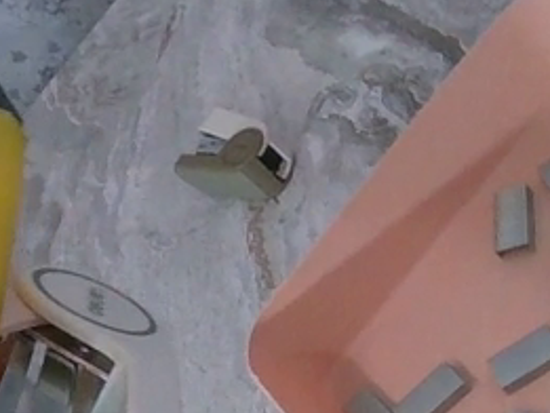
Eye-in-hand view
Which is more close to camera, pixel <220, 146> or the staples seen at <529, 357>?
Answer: the staples seen at <529, 357>
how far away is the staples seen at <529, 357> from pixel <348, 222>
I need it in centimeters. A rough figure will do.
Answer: 8 centimeters
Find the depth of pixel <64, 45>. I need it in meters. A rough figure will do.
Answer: 0.73 meters
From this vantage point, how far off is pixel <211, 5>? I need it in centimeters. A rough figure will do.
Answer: 56 centimeters
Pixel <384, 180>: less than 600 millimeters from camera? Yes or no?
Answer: yes
